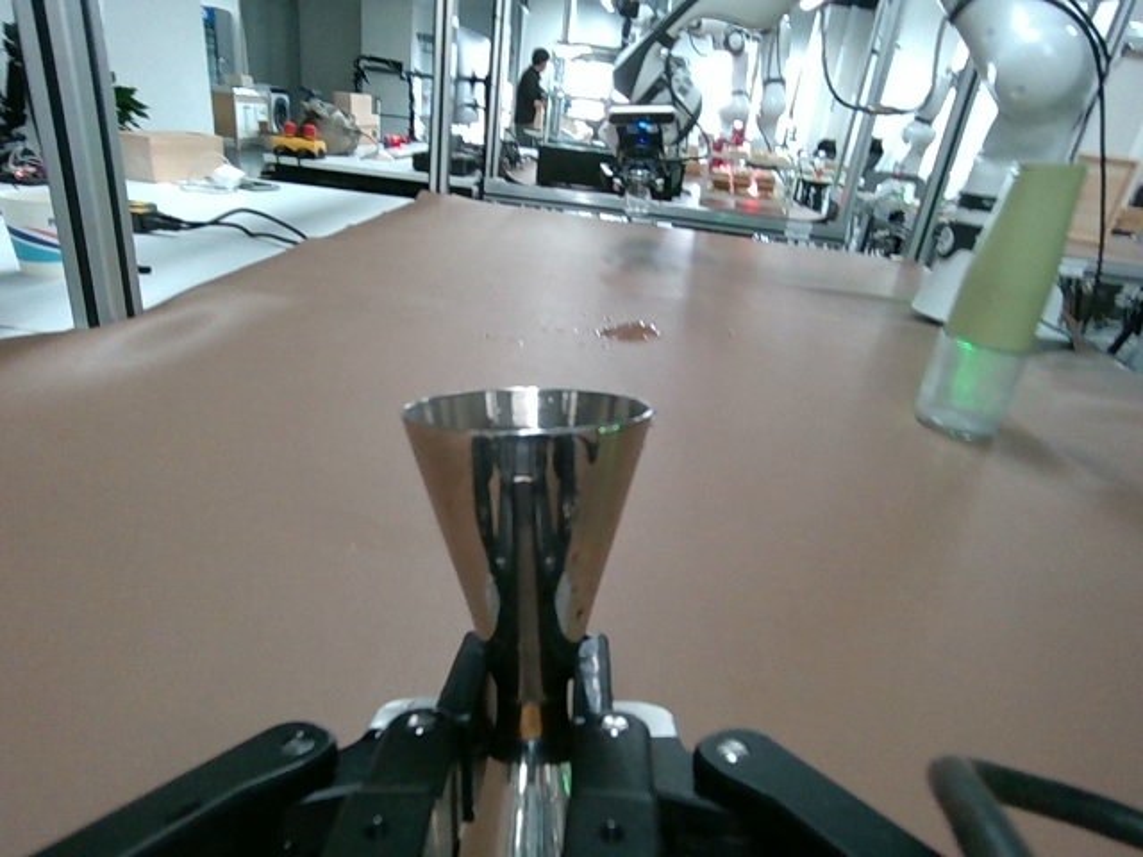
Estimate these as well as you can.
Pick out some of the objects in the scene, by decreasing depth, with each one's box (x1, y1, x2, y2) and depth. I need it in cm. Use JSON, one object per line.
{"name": "yellow toy vehicle", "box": [271, 121, 327, 159], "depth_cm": 223.6}
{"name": "cardboard box", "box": [121, 132, 223, 182], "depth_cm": 144.1}

